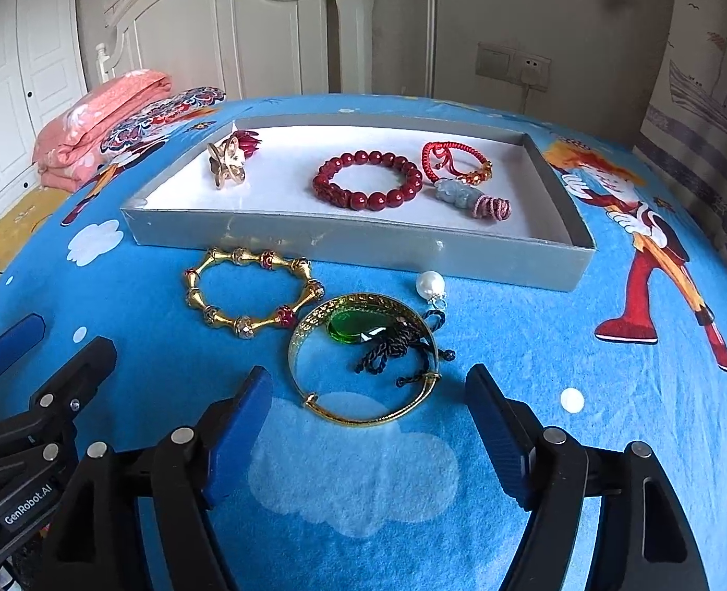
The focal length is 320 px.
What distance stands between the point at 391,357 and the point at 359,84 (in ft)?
2.55

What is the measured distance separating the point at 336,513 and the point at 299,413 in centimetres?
4.1

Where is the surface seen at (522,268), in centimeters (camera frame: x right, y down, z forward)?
(8.0, -1.3, 14.8)

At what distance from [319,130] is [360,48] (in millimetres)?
558

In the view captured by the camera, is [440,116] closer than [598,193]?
No

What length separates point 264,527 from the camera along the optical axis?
87 millimetres

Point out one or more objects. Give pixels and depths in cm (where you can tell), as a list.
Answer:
- green pendant (354, 329): 13.7 cm
- gold bangle (367, 362)
- blue sheet (550, 362): 12.7 cm
- gold beaded bracelet (255, 292)
- tray (356, 238): 15.4 cm

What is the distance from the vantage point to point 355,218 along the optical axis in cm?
14.7

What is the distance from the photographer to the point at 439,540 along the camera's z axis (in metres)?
0.08

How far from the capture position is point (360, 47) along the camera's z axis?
60.9cm

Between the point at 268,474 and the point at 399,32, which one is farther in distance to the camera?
the point at 399,32

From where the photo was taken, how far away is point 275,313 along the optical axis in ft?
0.46

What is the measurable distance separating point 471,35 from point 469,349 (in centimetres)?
77.0

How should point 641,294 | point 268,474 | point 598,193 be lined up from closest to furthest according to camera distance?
point 268,474, point 641,294, point 598,193

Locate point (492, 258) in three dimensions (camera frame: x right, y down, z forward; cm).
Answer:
(6.3, -1.8, 14.7)

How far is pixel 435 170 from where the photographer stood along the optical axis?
23.8 centimetres

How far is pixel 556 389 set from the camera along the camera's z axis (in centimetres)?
11.8

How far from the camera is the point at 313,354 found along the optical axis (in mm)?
135
